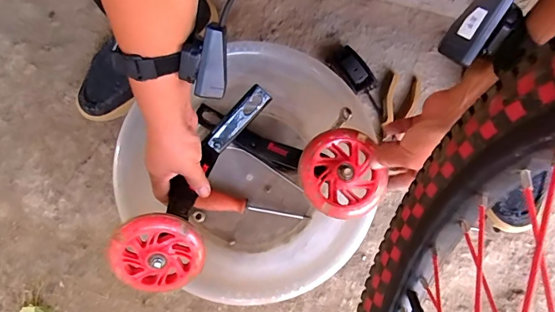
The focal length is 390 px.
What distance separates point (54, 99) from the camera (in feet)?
2.123

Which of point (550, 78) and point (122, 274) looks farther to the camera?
point (122, 274)

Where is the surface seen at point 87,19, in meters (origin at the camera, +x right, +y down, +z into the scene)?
(-0.328, -0.236, 0.676)

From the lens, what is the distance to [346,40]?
679mm

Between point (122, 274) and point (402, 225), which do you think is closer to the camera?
point (402, 225)

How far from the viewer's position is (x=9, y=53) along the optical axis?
661 mm

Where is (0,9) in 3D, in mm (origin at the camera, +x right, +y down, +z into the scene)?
(-482, -255, 678)

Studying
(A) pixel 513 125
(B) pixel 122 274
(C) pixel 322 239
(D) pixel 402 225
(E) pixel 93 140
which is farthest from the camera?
(E) pixel 93 140

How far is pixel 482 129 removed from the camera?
251mm

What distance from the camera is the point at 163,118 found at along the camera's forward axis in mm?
422

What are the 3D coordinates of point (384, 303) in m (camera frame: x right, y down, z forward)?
(0.097, 0.135, 0.356)

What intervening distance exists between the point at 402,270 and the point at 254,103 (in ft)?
0.948

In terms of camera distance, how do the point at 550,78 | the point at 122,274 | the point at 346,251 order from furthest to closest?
the point at 346,251
the point at 122,274
the point at 550,78

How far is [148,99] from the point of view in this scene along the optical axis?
0.404 metres

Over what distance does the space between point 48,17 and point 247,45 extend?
38.7 centimetres

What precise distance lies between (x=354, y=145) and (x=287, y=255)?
19.8cm

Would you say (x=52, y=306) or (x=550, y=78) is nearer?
(x=550, y=78)

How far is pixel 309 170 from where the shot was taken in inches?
18.70

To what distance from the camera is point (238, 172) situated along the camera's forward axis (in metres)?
0.620

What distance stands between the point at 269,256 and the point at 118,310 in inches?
9.62

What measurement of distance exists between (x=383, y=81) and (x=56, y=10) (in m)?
0.578

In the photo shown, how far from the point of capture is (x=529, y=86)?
212 millimetres

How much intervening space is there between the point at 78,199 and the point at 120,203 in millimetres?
152
